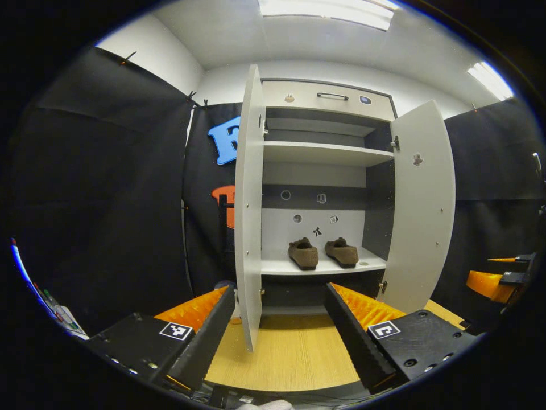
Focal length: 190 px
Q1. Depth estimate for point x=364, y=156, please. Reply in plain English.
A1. That's 0.559m.

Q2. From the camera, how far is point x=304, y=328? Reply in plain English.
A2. The depth is 0.564m.

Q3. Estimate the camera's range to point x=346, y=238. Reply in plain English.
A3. 0.788m or so.

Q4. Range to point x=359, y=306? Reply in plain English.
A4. Approximately 0.097m.

